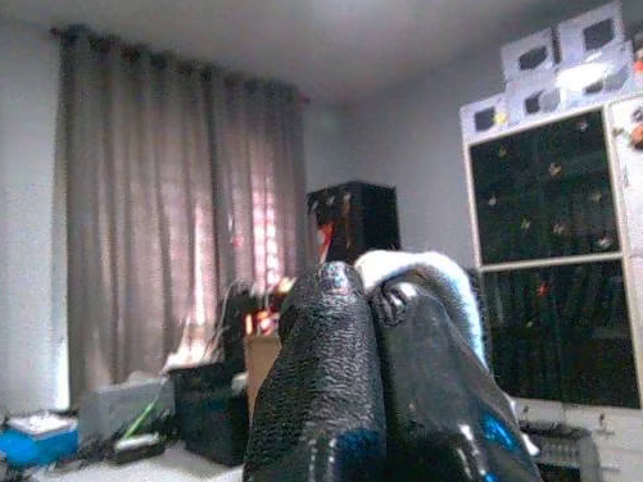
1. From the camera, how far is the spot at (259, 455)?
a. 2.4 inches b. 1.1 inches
a
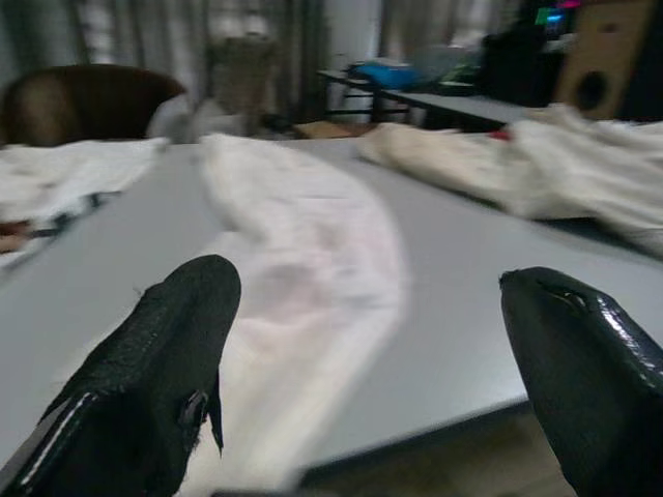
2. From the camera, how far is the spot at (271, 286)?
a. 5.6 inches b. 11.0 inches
b
